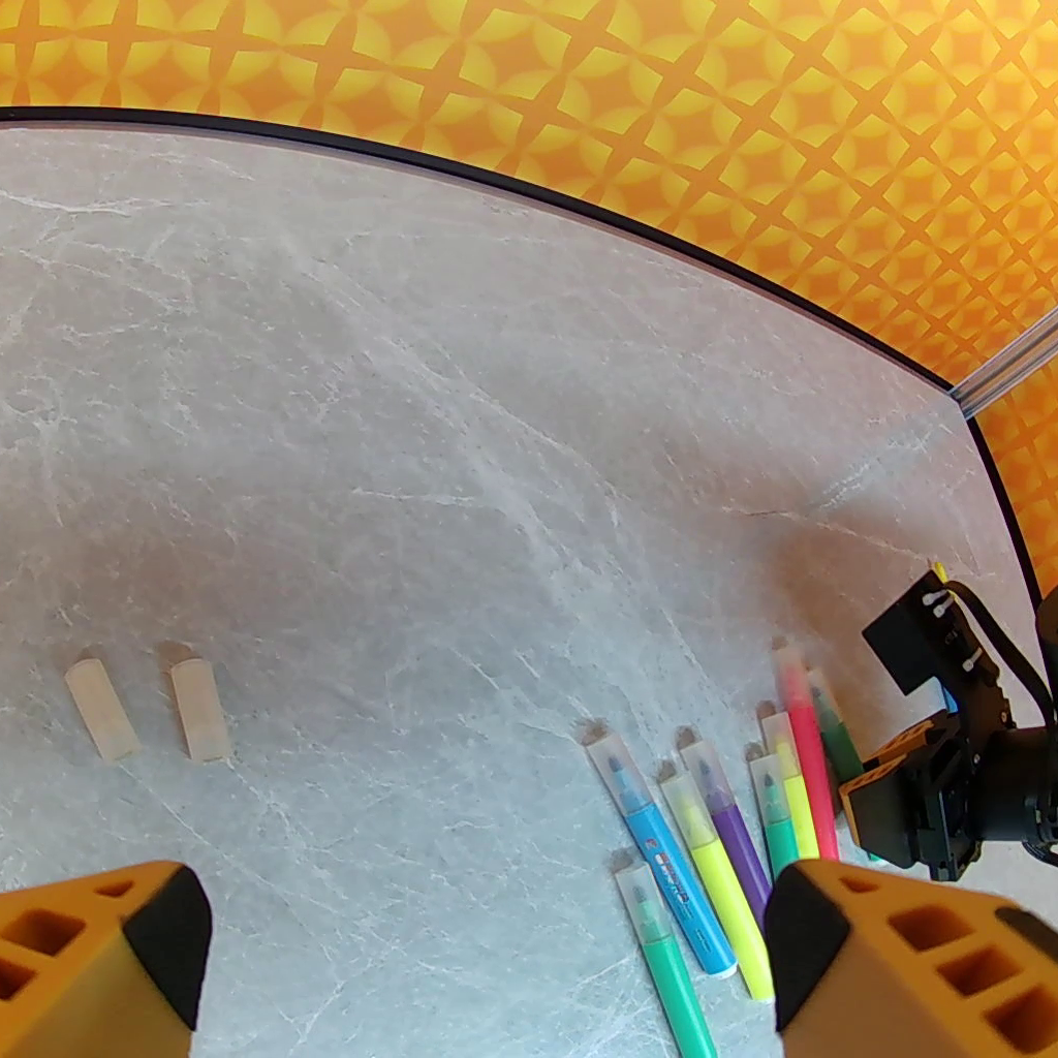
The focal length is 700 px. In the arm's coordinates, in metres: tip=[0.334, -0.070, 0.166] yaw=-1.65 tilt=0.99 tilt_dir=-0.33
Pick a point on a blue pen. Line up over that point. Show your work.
Blue pen: pixel (610, 754)
Going straight down, the gripper lands at: (275, 875)
Error right in the picture ≈ 0.138 m
Error up in the picture ≈ 0.052 m
Picture right, in the arm's axes = (cos(yaw), sin(yaw)) = (cos(-1.65), sin(-1.65)) = (-0.079, -0.997)
Picture up, in the arm's axes = (-sin(yaw), cos(yaw)) = (0.997, -0.079)
Move = error right * picture right + error up * picture up = 0.138 * (-0.079, -0.997) + 0.052 * (0.997, -0.079) = (0.041, -0.142) m
Target = tip + move = (0.334, -0.070) + (0.041, -0.142) = (0.375, -0.212) m
Length of the move = sqrt(0.041^2 + (-0.142)^2) = 0.148 m
Already lined up (within 0.02 m)? 0.148 >= 0.02, so no
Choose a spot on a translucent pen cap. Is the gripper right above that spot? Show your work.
Translucent pen cap: pixel (651, 920)
Going straight down, the gripper lands at: (275, 875)
Error right in the picture ≈ 0.154 m
Error up in the picture ≈ -0.023 m
Picture right, in the arm's axes = (cos(yaw), sin(yaw)) = (cos(-1.65), sin(-1.65)) = (-0.079, -0.997)
Picture up, in the arm's axes = (-sin(yaw), cos(yaw)) = (0.997, -0.079)
Move = error right * picture right + error up * picture up = 0.154 * (-0.079, -0.997) + (-0.023) * (0.997, -0.079) = (-0.035, -0.152) m
Target = tip + move = (0.334, -0.070) + (-0.035, -0.152) = (0.299, -0.222) m
Length of the move = sqrt((-0.035)^2 + (-0.152)^2) = 0.156 m
Lined up (within 0.02 m)? 0.156 >= 0.02, so no
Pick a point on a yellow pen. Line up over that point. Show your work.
Yellow pen: pixel (687, 806)
Going straight down, the gripper lands at: (275, 875)
Error right in the picture ≈ 0.177 m
Error up in the picture ≈ 0.027 m
Picture right, in the arm's axes = (cos(yaw), sin(yaw)) = (cos(-1.65), sin(-1.65)) = (-0.079, -0.997)
Picture up, in the arm's axes = (-sin(yaw), cos(yaw)) = (0.997, -0.079)
Move = error right * picture right + error up * picture up = 0.177 * (-0.079, -0.997) + 0.027 * (0.997, -0.079) = (0.013, -0.179) m
Target = tip + move = (0.334, -0.070) + (0.013, -0.179) = (0.347, -0.249) m
Length of the move = sqrt(0.013^2 + (-0.179)^2) = 0.179 m
Already lined up (within 0.02 m)? 0.179 >= 0.02, so no
